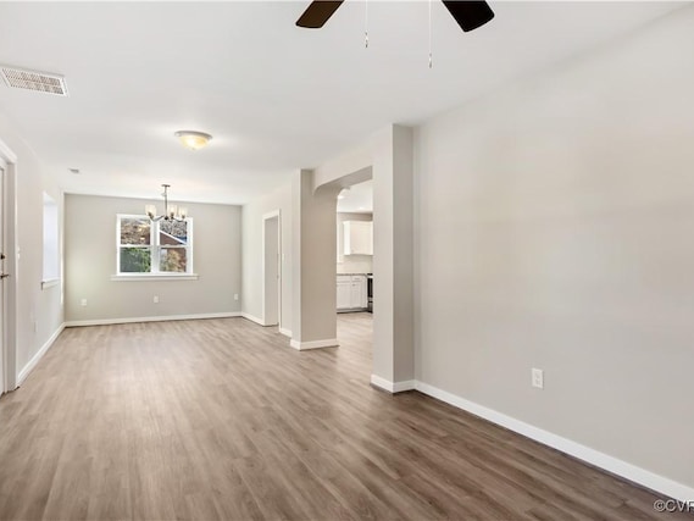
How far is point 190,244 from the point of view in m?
8.25

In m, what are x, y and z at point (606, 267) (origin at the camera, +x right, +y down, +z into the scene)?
(1.45, 0.04, 2.34)

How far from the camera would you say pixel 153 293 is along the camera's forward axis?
25.8ft

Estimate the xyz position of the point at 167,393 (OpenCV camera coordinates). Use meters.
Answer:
(-1.59, 1.18, 3.63)

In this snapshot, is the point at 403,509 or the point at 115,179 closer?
the point at 403,509

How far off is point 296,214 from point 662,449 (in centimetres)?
438

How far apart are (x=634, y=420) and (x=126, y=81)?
144 inches

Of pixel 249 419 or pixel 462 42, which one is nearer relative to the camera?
pixel 462 42

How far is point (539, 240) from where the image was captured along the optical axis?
2.72 meters

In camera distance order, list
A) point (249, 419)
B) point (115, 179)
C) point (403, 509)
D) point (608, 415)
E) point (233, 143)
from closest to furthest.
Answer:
point (403, 509)
point (608, 415)
point (249, 419)
point (233, 143)
point (115, 179)

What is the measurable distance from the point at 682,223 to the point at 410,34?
5.51 feet

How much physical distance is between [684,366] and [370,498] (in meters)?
1.66

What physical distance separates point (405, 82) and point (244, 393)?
285cm

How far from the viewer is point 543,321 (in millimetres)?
2689

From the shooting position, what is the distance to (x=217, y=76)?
269cm

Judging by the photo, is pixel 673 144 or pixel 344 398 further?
pixel 344 398

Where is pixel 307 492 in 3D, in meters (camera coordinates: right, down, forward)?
(-0.20, 1.18, 2.10)

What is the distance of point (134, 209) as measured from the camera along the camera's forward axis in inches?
304

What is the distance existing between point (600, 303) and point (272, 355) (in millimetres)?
3744

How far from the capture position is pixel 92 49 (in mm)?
2318

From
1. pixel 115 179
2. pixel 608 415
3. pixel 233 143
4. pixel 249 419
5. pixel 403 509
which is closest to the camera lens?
pixel 403 509

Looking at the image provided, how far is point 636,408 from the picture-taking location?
2211 mm

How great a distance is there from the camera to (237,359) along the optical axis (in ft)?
16.1
